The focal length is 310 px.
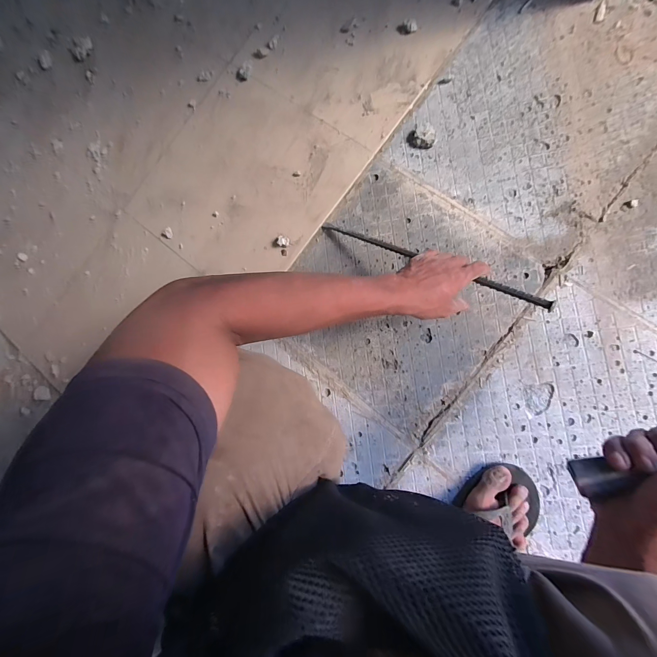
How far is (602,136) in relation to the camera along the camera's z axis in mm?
538

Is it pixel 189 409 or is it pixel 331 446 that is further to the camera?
pixel 331 446

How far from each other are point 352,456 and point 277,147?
2.034 feet

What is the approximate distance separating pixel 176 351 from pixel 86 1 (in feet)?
3.394

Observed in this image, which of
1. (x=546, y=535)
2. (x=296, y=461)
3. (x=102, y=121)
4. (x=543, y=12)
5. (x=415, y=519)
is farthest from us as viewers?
(x=102, y=121)

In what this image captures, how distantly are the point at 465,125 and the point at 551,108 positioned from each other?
0.483 ft

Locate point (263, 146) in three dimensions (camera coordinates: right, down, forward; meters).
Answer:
(-0.132, -0.372, 0.636)

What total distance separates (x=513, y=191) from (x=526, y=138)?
0.336 feet

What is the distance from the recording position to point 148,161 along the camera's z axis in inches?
26.37

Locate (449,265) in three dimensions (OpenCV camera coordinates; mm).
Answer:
(162, -84, 417)

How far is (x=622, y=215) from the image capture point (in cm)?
52.2

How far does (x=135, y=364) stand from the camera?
0.181 meters

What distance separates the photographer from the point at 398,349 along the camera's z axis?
0.570m

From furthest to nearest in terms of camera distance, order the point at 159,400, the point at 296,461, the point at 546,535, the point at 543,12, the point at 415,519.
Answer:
1. the point at 543,12
2. the point at 546,535
3. the point at 296,461
4. the point at 415,519
5. the point at 159,400

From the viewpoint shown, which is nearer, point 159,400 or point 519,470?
point 159,400

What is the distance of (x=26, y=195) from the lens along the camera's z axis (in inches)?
28.02

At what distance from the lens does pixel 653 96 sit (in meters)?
0.526

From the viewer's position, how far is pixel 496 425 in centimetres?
52.9

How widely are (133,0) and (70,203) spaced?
1.564ft

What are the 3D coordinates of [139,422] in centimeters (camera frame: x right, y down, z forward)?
(-9.8, 4.9, 16.1)

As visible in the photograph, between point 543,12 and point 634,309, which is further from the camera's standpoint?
point 543,12

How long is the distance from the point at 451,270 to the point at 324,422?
10.49 inches

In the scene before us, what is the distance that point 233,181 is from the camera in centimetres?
63.9
